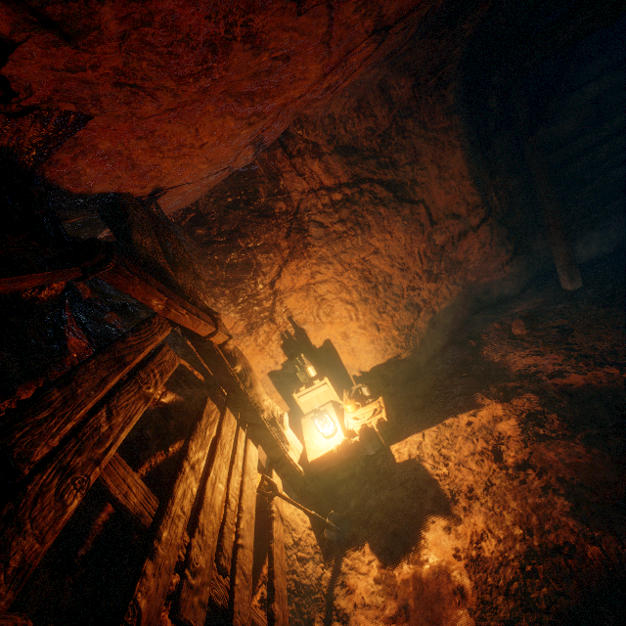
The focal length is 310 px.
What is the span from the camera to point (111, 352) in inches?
87.0

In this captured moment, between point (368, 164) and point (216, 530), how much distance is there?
201 inches

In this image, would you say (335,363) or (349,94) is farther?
(335,363)

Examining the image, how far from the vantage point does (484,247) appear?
6.02 meters

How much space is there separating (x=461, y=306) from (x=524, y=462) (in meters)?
3.48

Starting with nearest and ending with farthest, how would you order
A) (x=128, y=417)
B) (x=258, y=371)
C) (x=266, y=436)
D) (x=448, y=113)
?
(x=128, y=417) → (x=266, y=436) → (x=448, y=113) → (x=258, y=371)

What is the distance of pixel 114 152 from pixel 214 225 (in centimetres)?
282

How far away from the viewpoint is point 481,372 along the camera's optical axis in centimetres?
515

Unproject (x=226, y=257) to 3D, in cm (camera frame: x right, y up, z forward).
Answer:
(-151, 96, 545)

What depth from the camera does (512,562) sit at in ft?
8.79

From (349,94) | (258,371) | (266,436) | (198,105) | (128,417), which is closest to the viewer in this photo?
(128,417)

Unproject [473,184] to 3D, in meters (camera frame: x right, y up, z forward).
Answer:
(2.73, 2.18, 5.31)

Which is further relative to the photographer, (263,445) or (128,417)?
(263,445)

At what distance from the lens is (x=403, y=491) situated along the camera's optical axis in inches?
148

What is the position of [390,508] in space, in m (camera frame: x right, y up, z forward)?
(0.92, -2.30, 3.68)

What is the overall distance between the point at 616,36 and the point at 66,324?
8830 millimetres

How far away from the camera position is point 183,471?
225 centimetres

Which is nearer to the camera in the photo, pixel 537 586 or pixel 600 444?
pixel 537 586

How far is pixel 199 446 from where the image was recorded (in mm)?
2604

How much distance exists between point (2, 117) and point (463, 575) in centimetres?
456

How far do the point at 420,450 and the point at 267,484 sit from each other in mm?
2046

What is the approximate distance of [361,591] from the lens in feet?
10.3

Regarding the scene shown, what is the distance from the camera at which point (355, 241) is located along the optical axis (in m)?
5.36
